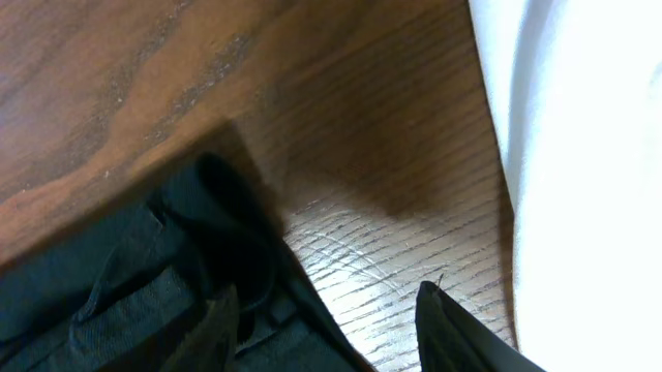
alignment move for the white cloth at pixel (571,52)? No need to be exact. right by 71 millimetres, up by 66 millimetres
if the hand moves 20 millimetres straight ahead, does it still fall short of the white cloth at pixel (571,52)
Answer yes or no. yes
